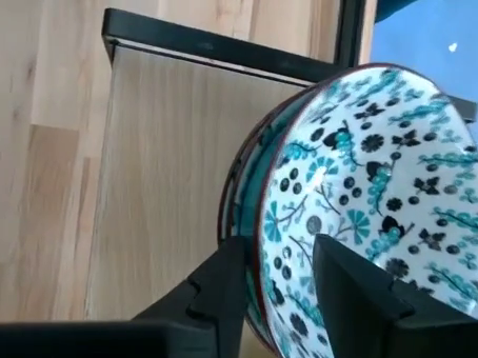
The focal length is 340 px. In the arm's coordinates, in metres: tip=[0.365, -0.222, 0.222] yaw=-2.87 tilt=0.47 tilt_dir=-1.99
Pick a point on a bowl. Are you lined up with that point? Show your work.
Bowl: pixel (374, 183)
Spot straight below the gripper: (188, 208)
Gap right in the picture ≈ 0.060 m
Gap up in the picture ≈ 0.022 m
Picture right, in the arm's axes = (cos(yaw), sin(yaw)) = (cos(-2.87), sin(-2.87)) = (-0.963, -0.268)
Picture up, in the arm's axes = (-sin(yaw), cos(yaw)) = (0.268, -0.963)
Move = gap right * picture right + gap up * picture up = 0.060 * (-0.963, -0.268) + 0.022 * (0.268, -0.963) = (-0.052, -0.037) m
New position = tip + move = (0.365, -0.222) + (-0.052, -0.037) = (0.313, -0.259) m
Length of the move = sqrt((-0.052)^2 + (-0.037)^2) = 0.064 m
Lined up (within 0.02 m)? 0.064 >= 0.02, so no
